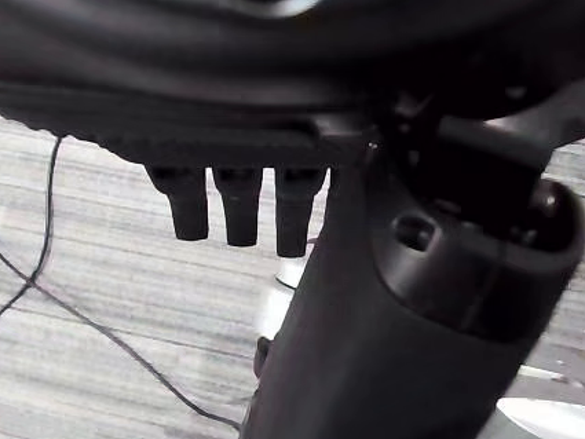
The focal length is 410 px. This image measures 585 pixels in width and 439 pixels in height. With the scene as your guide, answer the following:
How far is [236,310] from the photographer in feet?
1.935

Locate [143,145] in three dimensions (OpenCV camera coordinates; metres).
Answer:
(-0.025, -0.013, 0.071)

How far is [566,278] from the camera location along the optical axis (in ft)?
0.213

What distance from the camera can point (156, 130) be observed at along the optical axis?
0.064m

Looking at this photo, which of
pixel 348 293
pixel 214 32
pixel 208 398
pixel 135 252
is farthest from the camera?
pixel 135 252

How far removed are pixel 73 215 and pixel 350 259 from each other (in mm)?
657

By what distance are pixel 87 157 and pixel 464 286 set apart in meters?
0.689

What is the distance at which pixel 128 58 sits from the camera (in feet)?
0.171

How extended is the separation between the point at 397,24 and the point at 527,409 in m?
0.124

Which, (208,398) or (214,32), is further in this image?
(208,398)

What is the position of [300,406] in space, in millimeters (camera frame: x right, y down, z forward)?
(2, 40, 85)

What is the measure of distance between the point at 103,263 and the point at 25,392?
22.1 cm

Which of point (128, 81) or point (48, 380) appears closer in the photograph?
point (128, 81)

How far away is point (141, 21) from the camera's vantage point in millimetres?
50

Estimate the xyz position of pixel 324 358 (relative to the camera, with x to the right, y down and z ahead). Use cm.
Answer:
(0.6, 2.7, 7.9)

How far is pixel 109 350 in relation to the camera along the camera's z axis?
59.0 cm

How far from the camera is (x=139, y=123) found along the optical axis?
0.204ft

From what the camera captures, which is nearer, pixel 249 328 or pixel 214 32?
pixel 214 32

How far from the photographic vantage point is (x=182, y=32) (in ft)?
0.166

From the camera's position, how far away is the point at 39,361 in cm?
59.3

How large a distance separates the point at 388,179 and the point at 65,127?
0.167 ft

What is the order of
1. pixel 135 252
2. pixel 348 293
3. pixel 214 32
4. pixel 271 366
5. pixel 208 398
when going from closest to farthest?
1. pixel 214 32
2. pixel 348 293
3. pixel 271 366
4. pixel 208 398
5. pixel 135 252

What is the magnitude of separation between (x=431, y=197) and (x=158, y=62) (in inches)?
1.71
